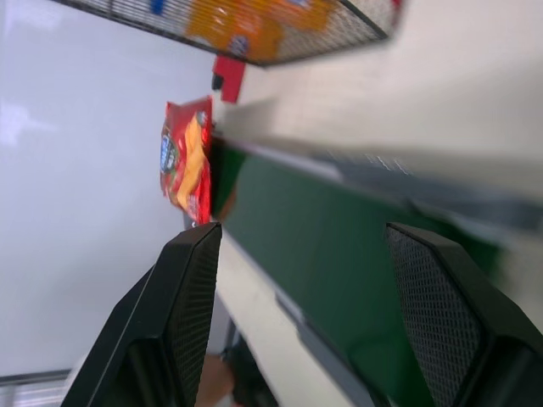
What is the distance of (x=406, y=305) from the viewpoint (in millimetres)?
90

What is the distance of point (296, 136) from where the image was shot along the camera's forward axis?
0.376m

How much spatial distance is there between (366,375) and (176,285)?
12.5 centimetres

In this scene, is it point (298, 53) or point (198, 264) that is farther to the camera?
point (298, 53)

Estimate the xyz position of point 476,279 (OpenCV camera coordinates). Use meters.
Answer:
(0.041, 0.015, 0.067)

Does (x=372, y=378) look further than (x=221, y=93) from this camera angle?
No

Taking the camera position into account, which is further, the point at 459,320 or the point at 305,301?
the point at 305,301

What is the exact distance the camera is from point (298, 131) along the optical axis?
374mm

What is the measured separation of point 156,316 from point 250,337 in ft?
1.407

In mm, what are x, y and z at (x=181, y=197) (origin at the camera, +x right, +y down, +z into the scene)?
(-115, -10, 429)

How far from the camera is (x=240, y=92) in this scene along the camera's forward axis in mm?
556

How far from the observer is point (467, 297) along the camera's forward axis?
0.063 metres

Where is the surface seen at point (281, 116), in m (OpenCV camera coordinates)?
(0.011, -0.109, 0.413)

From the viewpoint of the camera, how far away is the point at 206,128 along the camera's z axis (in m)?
0.369

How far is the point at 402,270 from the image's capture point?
0.308ft

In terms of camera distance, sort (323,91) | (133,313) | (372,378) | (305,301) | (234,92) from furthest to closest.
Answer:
(234,92)
(323,91)
(305,301)
(372,378)
(133,313)

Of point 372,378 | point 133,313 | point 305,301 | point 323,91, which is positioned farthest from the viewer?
point 323,91

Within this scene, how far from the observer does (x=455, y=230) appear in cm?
11.9

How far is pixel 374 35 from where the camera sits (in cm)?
27.4

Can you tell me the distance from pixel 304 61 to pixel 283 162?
182 mm

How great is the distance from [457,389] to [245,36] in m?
0.424

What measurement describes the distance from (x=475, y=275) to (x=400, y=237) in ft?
0.092
